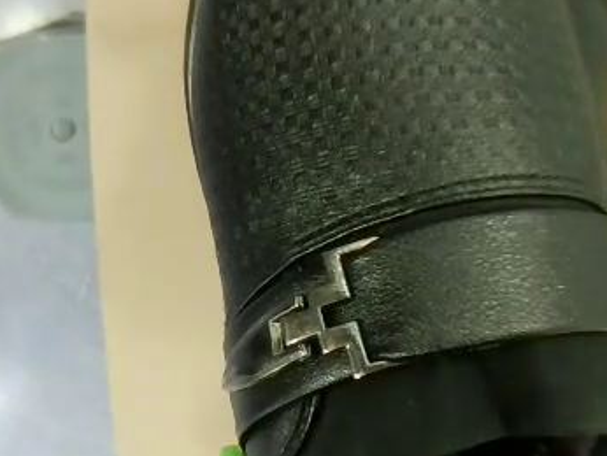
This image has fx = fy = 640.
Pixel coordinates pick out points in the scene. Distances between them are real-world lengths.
The distance from the spot at pixel (262, 267) to the spot at pixel (16, 27) is 1270 millimeters.
Comparing how far the spot at pixel (448, 395) and the spot at pixel (262, 267) are from the camera, the farther is the spot at pixel (262, 267).
The estimated distance from the spot at pixel (104, 244) to the spot at pixel (448, 395) is 312 millimeters.
The camera sees the spot at pixel (16, 27) at a depth of 1170 millimeters.
The spot at pixel (78, 407) has a depth from the camera of 1457 millimeters.
Relative to the camera, the spot at pixel (104, 244) sits at a depth of 372 millimeters.
The distance from the camera to the spot at pixel (379, 107) is 109 millimeters.
The straight-line distance between the spot at pixel (78, 376) and the spot at pixel (379, 107) is 1477 millimeters.
